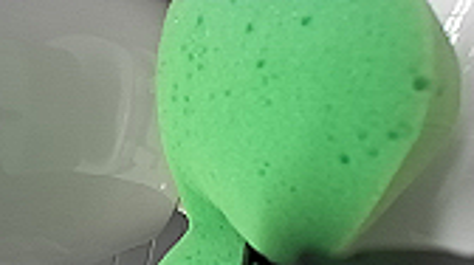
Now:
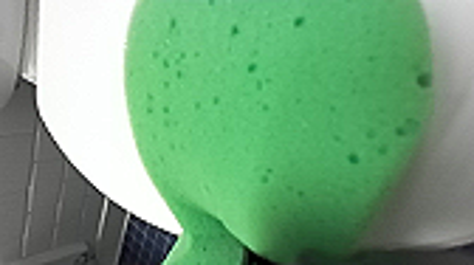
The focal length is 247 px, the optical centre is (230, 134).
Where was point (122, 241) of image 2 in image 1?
out of view
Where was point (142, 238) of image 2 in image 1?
out of view
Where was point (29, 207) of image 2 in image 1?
out of view
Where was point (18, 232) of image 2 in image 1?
out of view
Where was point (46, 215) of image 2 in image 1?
out of view
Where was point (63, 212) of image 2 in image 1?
out of view
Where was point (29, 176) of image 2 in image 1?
out of view
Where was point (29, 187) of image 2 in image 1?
out of view
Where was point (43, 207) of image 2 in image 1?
out of view
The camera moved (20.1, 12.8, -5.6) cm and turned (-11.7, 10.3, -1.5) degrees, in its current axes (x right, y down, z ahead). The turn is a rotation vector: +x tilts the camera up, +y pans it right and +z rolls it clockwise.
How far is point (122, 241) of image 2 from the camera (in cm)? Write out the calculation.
Same point in image 1: out of view, so can't triangulate
Depth ≈ 97.4 cm
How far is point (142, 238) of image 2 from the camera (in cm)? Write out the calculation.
Same point in image 1: out of view, so can't triangulate
Depth ≈ 91.5 cm
